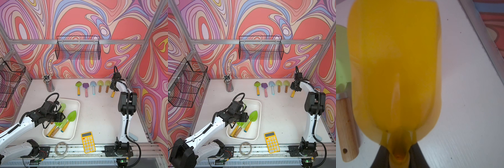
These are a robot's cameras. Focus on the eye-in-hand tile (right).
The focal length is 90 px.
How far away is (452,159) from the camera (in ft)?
0.517

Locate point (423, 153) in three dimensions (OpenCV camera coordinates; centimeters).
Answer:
(0.4, 9.9, 14.9)

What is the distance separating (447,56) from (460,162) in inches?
6.05

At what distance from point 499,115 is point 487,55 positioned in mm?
89

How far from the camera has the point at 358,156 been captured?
0.418 ft

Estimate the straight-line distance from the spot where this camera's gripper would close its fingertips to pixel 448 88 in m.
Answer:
0.104

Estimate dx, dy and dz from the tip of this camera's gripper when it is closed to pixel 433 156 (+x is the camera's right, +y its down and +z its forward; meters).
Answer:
(0.041, 0.053, 0.059)

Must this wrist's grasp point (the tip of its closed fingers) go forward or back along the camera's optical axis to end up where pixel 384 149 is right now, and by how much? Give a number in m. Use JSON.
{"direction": "back", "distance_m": 0.027}

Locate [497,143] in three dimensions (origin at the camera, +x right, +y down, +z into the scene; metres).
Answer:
(0.114, 0.085, 0.174)

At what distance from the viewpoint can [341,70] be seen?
11.3 centimetres

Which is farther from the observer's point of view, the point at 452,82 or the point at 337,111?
the point at 452,82

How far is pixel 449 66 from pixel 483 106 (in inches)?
3.06

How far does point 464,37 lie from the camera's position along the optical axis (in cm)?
17.2

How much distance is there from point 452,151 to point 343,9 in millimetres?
277

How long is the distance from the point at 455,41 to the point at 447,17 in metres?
0.039

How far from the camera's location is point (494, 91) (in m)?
0.177

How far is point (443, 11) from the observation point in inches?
6.59

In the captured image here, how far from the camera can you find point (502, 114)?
0.178 meters

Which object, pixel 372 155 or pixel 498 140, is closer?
pixel 372 155

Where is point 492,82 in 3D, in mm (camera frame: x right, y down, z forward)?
(110, -2, 178)

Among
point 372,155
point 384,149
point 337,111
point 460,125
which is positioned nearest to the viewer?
point 384,149

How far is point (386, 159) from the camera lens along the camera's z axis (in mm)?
61

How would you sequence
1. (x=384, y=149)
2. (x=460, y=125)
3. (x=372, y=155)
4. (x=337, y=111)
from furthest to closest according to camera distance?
(x=460, y=125)
(x=372, y=155)
(x=337, y=111)
(x=384, y=149)

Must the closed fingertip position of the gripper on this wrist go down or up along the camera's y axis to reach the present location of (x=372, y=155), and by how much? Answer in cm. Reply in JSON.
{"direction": "down", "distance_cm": 5.2}

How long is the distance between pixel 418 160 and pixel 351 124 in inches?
4.19

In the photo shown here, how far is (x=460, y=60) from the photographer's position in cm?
16.9

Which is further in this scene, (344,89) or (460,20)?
(460,20)
